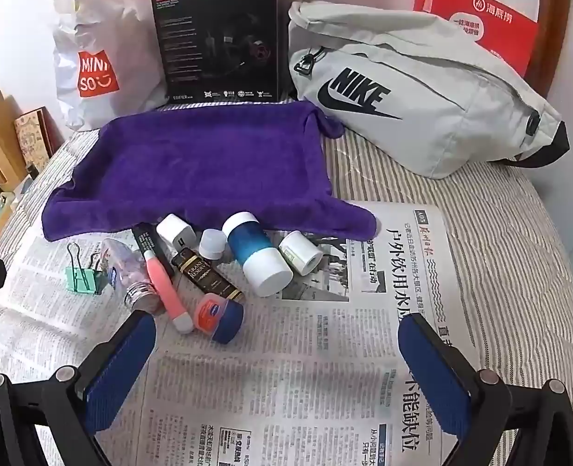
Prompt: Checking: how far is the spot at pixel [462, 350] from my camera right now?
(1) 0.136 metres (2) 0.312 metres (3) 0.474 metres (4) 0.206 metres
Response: (4)

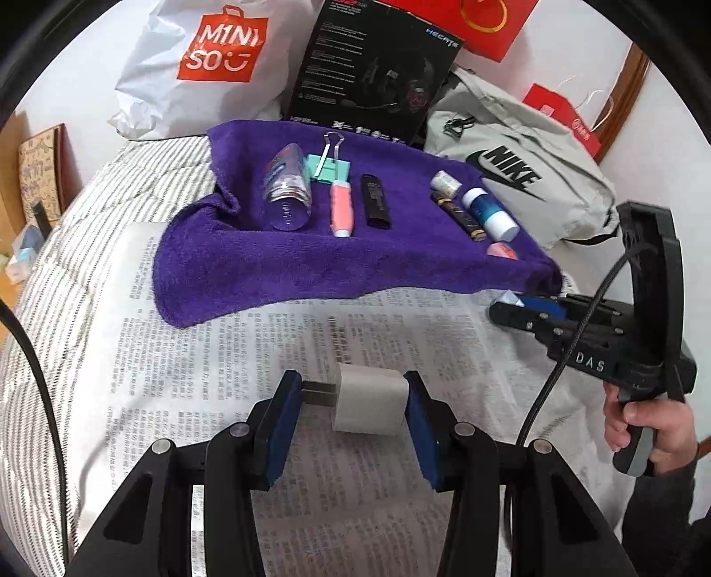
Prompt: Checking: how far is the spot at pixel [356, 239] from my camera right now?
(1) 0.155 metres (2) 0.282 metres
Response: (1)

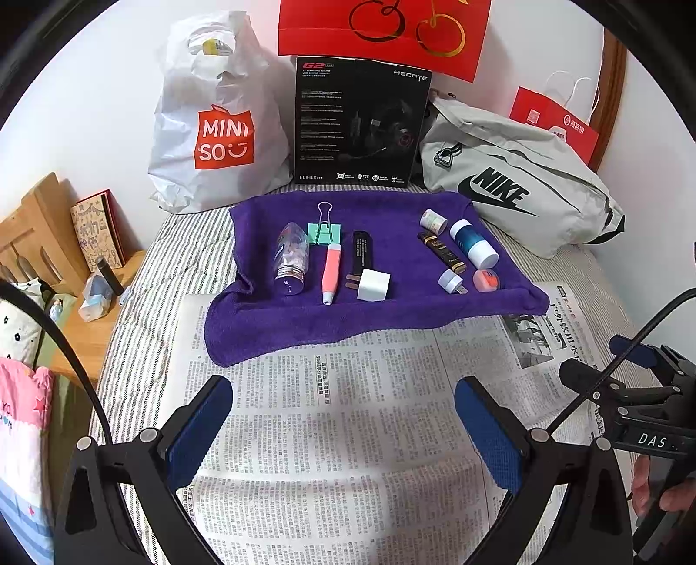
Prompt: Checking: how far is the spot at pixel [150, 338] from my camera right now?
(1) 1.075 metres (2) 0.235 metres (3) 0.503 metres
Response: (2)

